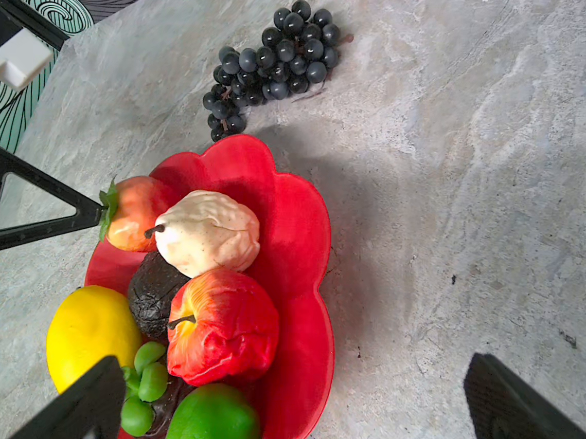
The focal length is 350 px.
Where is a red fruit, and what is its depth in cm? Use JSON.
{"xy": [223, 331], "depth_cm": 20.8}
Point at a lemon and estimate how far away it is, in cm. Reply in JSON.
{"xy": [92, 331], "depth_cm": 25.5}
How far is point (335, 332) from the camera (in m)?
0.242
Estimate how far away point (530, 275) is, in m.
0.200
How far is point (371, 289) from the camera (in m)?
0.240
